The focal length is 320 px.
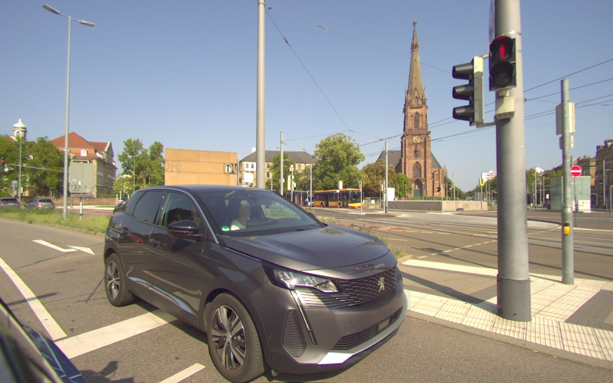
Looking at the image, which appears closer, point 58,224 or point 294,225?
point 294,225

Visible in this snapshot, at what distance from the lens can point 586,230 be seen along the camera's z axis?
15.2 meters

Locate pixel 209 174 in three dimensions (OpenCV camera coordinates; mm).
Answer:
(-12253, -2085, 42180)

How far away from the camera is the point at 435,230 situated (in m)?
15.6

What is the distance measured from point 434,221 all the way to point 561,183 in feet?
87.3

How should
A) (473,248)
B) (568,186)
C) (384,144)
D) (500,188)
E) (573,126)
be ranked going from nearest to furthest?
(500,188) → (573,126) → (473,248) → (384,144) → (568,186)

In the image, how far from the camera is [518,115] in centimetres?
368

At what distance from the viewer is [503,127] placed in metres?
3.77

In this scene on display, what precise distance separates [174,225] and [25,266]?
5338 millimetres

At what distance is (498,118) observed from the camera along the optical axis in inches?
151

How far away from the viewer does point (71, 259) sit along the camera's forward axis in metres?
7.72

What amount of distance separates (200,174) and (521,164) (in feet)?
136

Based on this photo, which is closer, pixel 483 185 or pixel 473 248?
pixel 473 248

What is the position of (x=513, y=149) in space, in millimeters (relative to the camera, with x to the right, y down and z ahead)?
(2443, -457, 3666)

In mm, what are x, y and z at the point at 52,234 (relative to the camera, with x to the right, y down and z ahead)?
(-10398, 1779, 13266)

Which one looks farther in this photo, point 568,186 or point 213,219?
point 568,186

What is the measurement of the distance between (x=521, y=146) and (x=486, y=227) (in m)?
16.1

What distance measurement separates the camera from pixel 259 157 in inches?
355

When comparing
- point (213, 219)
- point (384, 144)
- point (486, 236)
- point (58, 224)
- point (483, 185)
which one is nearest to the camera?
point (213, 219)

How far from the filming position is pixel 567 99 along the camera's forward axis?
5.48 meters

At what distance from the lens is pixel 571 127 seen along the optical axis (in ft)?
18.2

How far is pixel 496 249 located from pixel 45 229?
19.4 metres

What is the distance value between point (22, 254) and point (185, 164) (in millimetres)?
33941
